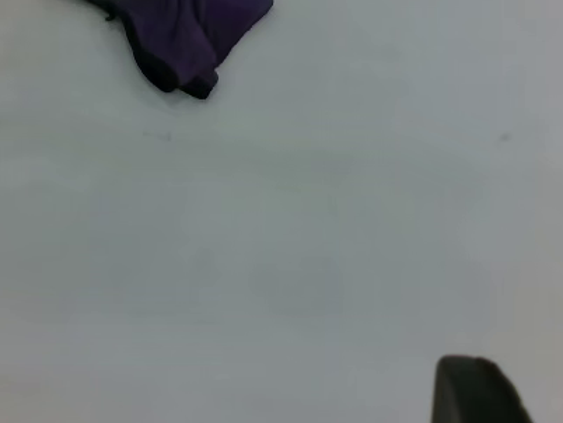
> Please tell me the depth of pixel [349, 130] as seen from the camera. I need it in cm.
Around 56.1 cm
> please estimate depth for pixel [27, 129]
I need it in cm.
Around 53.6 cm
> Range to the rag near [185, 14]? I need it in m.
Around 0.575 m
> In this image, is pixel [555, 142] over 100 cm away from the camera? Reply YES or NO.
NO
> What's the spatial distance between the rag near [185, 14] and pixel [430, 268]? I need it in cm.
Around 23.5 cm
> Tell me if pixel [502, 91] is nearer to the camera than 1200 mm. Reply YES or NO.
YES
